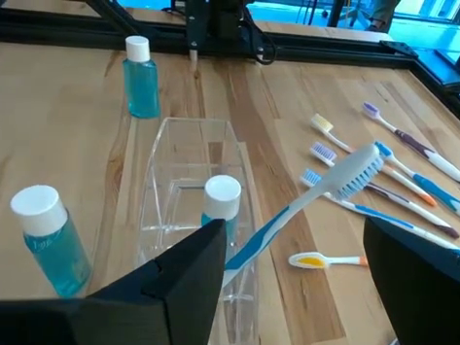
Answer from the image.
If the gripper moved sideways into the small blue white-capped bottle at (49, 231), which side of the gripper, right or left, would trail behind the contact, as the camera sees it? Right.
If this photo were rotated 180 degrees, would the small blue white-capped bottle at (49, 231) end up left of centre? No.
